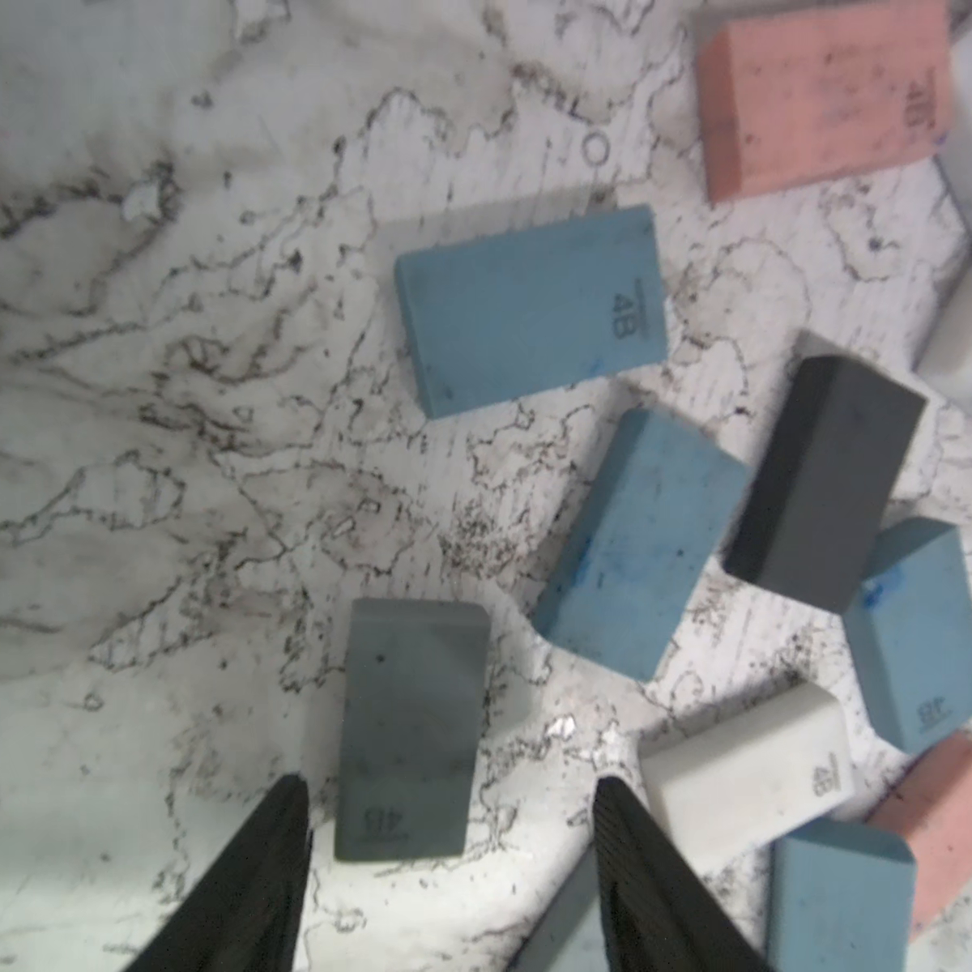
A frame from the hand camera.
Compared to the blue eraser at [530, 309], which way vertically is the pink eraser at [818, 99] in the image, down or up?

Up.

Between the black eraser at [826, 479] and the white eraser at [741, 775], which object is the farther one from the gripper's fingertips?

The black eraser.

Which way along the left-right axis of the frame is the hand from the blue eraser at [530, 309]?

Left.

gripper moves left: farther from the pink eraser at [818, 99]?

Yes.

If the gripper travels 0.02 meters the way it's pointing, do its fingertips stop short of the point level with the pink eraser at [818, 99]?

Yes.

